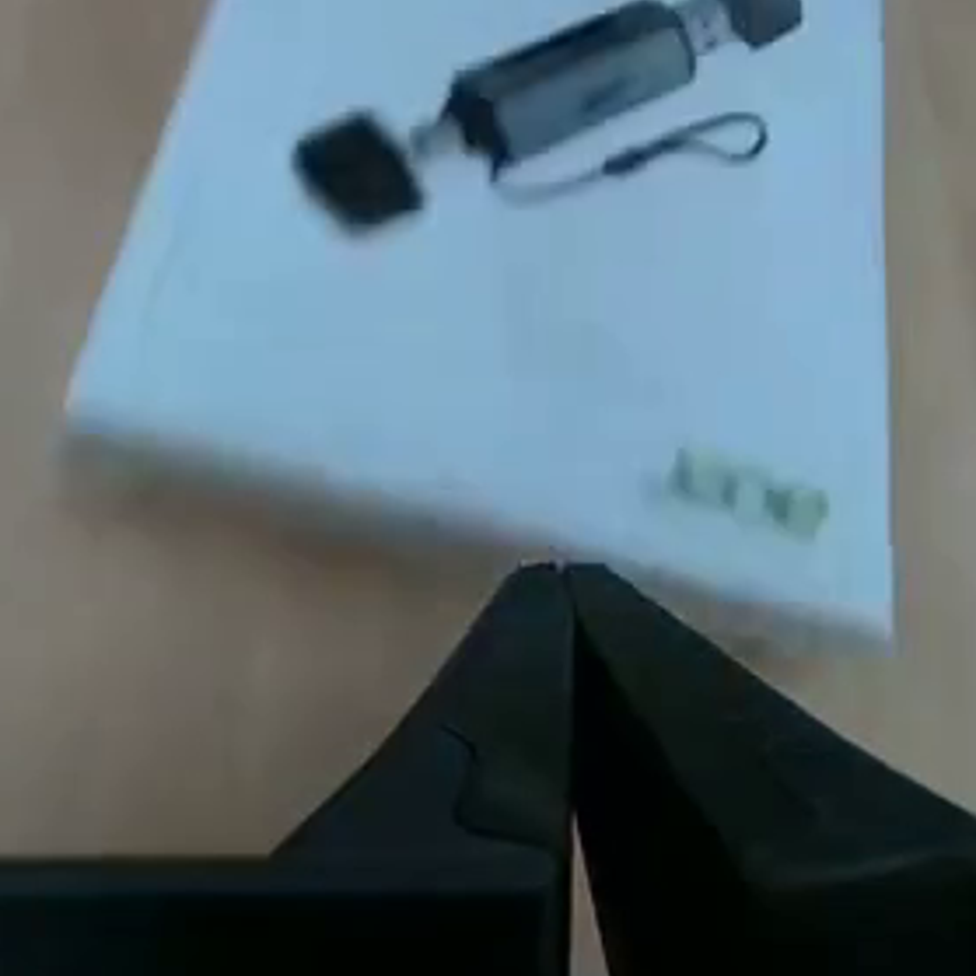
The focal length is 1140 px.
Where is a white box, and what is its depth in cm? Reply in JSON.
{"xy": [571, 376], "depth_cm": 11.9}
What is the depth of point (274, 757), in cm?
10.8
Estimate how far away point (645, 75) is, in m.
0.139
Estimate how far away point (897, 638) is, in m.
0.132
